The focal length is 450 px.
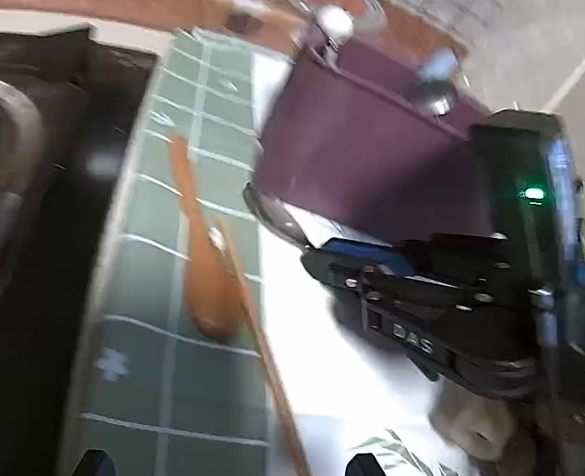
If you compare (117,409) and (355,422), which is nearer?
(117,409)

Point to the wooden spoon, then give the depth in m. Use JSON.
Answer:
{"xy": [205, 264], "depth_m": 0.234}

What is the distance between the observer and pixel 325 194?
0.982 ft

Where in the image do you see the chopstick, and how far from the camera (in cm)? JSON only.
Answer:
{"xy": [285, 417], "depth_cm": 20.0}

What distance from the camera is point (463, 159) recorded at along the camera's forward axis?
267mm

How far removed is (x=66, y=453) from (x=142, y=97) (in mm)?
261

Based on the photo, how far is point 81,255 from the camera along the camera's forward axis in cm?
20.5

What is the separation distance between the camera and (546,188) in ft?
0.466

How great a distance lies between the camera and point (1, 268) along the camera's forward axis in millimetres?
177

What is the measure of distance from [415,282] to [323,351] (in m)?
0.066

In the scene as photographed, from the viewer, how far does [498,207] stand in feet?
0.510

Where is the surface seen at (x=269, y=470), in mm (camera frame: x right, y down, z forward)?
(-8, 102, 178)

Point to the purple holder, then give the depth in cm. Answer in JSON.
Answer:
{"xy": [343, 155], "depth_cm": 27.5}

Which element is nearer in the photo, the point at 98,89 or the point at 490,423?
the point at 490,423

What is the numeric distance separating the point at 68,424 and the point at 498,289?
0.607ft

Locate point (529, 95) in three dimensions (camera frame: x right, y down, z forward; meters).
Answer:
(0.313, -0.202, 0.514)

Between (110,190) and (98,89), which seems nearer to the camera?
(110,190)

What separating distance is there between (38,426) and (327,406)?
13.9cm

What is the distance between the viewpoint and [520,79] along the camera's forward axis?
49.8 centimetres

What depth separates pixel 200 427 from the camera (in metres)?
0.177
